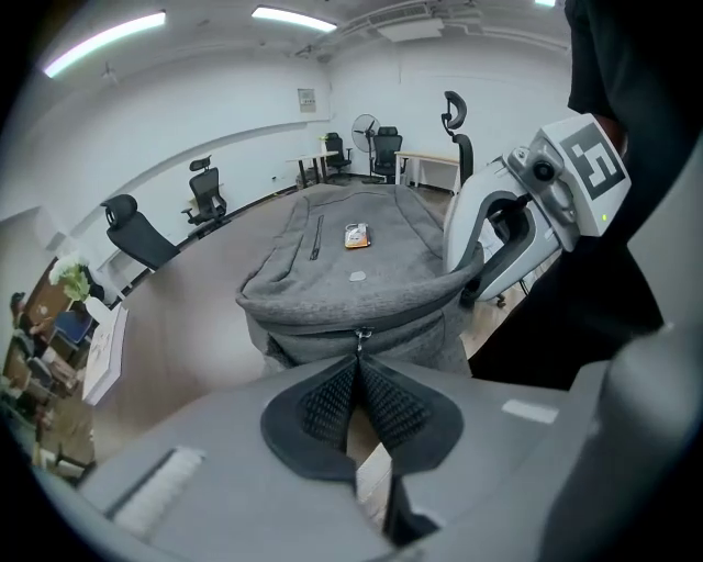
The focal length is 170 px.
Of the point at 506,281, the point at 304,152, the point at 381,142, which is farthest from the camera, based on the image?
the point at 304,152

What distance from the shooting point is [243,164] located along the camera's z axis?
238.4 cm

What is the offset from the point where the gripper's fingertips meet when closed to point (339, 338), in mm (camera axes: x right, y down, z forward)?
(-19, -7, 8)

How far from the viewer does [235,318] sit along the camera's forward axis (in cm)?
24.0

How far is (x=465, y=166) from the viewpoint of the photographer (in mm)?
535

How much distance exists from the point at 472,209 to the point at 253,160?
149.75 inches

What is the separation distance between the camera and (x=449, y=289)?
125 millimetres

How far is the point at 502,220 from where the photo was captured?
0.145 m

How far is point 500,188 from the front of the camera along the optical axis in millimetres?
100

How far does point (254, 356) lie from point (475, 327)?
135.0cm

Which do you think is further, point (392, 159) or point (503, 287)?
point (392, 159)

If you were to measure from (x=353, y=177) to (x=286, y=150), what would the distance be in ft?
5.445

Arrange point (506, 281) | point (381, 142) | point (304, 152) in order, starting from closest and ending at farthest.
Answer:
point (506, 281), point (381, 142), point (304, 152)

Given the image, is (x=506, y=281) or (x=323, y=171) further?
(x=323, y=171)

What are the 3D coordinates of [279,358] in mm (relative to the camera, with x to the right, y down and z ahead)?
(-65, 71, 127)

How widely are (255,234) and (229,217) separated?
10.584 ft

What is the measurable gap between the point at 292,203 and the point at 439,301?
67.8cm

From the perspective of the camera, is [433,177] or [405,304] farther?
[433,177]

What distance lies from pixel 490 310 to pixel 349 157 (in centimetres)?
420.2

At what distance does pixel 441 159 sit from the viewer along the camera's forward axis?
180.3 centimetres

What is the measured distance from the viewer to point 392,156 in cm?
255.7

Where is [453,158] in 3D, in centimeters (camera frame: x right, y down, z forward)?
(135.7, -163.2, 181.2)

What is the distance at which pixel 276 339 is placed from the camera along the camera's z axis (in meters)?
0.125

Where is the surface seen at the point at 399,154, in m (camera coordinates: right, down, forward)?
(0.660, -1.827, 2.108)

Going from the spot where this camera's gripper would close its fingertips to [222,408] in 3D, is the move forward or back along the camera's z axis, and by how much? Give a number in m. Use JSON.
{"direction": "back", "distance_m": 0.067}

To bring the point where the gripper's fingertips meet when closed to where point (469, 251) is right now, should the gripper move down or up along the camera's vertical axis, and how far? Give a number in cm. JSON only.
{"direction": "up", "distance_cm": 7.3}

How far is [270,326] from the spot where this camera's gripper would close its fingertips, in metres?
0.079
